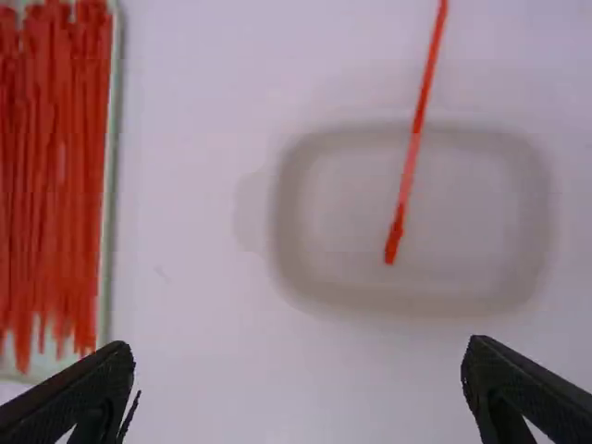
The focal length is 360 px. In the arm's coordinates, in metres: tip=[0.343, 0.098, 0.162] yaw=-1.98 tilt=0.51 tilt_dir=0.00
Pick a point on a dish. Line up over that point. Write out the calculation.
Dish: pixel (296, 277)
Going straight down, the gripper lands at: (355, 273)
Error right in the image ≈ -0.043 m
Error up in the image ≈ -0.002 m
Image right, in the arm's axes = (cos(yaw), sin(yaw)) = (cos(-1.98), sin(-1.98)) = (-0.398, -0.917)
Image up, in the arm's axes = (-sin(yaw), cos(yaw)) = (0.917, -0.398)
Move = error right × image right + error up × image up = -0.043 × (-0.398, -0.917) + (-0.002) × (0.917, -0.398) = (0.015, 0.040) m
New position = tip + move = (0.343, 0.098) + (0.015, 0.040) = (0.358, 0.138) m
Distance to move = √(0.015² + 0.040²) = 0.043 m
Lined up before moving (within 0.02 m)? 0.043 ≥ 0.02, so no
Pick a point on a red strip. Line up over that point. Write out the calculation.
Red strip: pixel (412, 147)
Going straight down, the gripper lands at: (355, 273)
Error right in the image ≈ 0.044 m
Error up in the image ≈ 0.095 m
Image right, in the arm's axes = (cos(yaw), sin(yaw)) = (cos(-1.98), sin(-1.98)) = (-0.398, -0.917)
Image up, in the arm's axes = (-sin(yaw), cos(yaw)) = (0.917, -0.398)
Move = error right × image right + error up × image up = 0.044 × (-0.398, -0.917) + 0.095 × (0.917, -0.398) = (0.070, -0.078) m
New position = tip + move = (0.343, 0.098) + (0.070, -0.078) = (0.413, 0.020) m
Distance to move = √(0.070² + (-0.078)²) = 0.105 m
Lined up before moving (within 0.02 m)? 0.105 ≥ 0.02, so no
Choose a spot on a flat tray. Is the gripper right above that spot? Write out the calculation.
Flat tray: pixel (55, 166)
Going straight down, the gripper lands at: (355, 273)
Error right in the image ≈ -0.277 m
Error up in the image ≈ 0.095 m
Image right, in the arm's axes = (cos(yaw), sin(yaw)) = (cos(-1.98), sin(-1.98)) = (-0.398, -0.917)
Image up, in the arm's axes = (-sin(yaw), cos(yaw)) = (0.917, -0.398)
Move = error right × image right + error up × image up = -0.277 × (-0.398, -0.917) + 0.095 × (0.917, -0.398) = (0.197, 0.216) m
New position = tip + move = (0.343, 0.098) + (0.197, 0.216) = (0.540, 0.314) m
Distance to move = √(0.197² + 0.216²) = 0.292 m
Lined up (within 0.02 m)? 0.292 ≥ 0.02, so no
